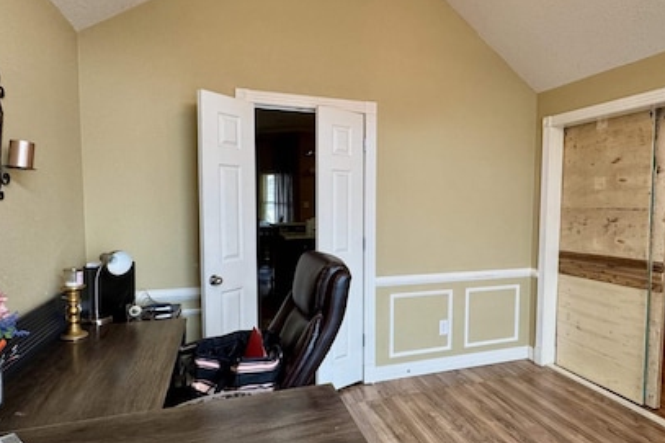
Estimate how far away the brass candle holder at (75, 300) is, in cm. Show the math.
Edge pixels: (75, 267), (74, 342)
Actual span ≈ 33.8 cm
Span in pixels = sqrt((75 - 74)^2 + (342 - 267)^2) = 75 px
Focal length ≈ 420 px
Distance = focal length * actual span / span in pixels = 420 * 33.8 / 75 = 189.3 cm
